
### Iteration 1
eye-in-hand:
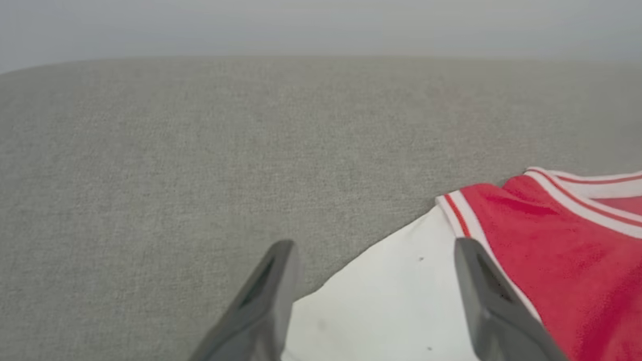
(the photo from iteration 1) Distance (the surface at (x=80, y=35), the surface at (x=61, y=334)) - 38cm.
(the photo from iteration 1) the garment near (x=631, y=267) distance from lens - 21cm.

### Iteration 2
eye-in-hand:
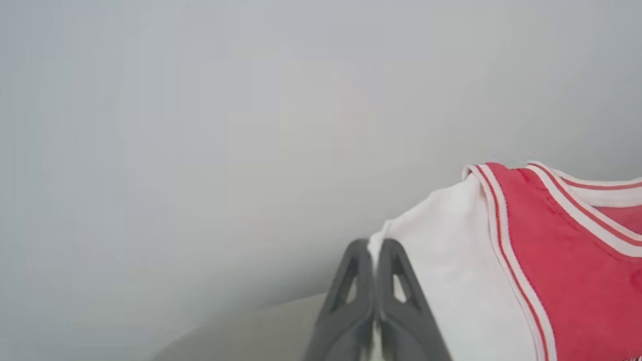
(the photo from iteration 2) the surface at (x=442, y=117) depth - 45cm.
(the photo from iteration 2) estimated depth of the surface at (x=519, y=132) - 48cm.
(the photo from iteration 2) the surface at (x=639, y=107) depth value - 46cm.
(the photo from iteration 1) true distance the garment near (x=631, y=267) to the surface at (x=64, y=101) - 42cm.
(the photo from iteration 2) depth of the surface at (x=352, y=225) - 60cm.
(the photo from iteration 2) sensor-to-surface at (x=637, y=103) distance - 45cm.
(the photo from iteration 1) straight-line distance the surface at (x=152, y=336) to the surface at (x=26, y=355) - 6cm.
